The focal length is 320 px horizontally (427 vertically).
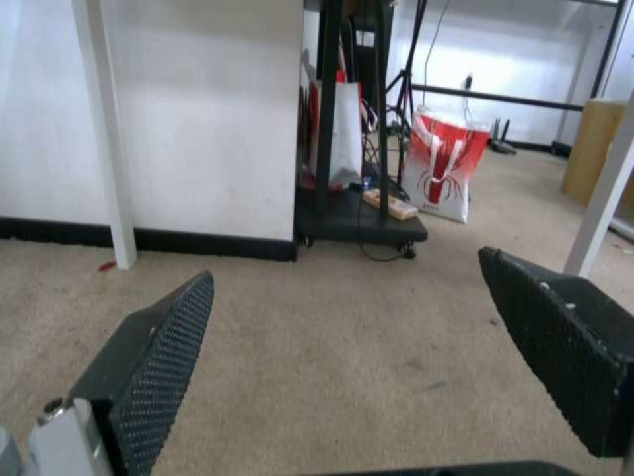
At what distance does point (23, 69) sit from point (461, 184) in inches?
52.76

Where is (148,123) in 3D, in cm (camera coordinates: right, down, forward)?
(-41.1, -22.3, 77.5)

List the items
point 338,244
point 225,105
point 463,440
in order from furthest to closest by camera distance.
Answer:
point 338,244
point 225,105
point 463,440

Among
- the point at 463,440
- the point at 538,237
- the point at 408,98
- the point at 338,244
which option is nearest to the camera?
the point at 463,440

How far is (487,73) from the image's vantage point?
106.91 inches

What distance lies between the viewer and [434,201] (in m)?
1.295

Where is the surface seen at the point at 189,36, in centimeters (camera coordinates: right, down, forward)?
(-29.0, -35.7, 72.0)

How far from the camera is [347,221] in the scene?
96.8 centimetres

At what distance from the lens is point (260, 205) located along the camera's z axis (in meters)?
0.857

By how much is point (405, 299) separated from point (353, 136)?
438 mm

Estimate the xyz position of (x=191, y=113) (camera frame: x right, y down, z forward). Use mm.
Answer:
(-305, -241, 773)

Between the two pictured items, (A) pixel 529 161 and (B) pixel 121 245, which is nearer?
(B) pixel 121 245

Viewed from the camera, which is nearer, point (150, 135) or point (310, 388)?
point (310, 388)

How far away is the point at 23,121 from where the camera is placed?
2.494 ft

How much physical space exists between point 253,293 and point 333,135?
1.529 feet

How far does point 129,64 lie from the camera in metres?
0.731

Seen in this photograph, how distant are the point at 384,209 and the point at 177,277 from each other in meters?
0.615

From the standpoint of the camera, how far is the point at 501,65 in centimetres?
270.4

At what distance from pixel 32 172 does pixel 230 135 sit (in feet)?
1.660

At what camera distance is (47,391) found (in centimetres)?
51.7

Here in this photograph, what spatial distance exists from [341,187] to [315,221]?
22.9 cm

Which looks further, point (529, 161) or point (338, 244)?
point (529, 161)

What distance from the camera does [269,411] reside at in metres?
0.530
